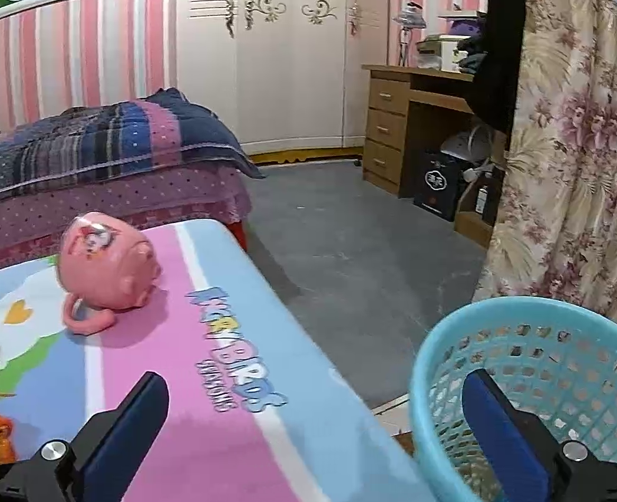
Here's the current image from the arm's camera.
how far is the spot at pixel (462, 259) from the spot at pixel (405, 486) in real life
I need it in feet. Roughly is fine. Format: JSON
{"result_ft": 5}
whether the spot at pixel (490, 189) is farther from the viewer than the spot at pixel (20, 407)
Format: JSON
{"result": true}
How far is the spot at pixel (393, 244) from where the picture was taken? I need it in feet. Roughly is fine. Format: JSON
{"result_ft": 5}
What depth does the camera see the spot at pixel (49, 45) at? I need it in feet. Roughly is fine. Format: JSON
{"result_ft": 6}
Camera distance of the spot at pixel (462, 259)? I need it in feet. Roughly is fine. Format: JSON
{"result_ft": 5}
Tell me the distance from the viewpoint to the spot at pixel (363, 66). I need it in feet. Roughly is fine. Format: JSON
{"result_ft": 7}
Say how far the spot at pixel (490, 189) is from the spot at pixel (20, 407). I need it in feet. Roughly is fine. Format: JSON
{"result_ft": 6}
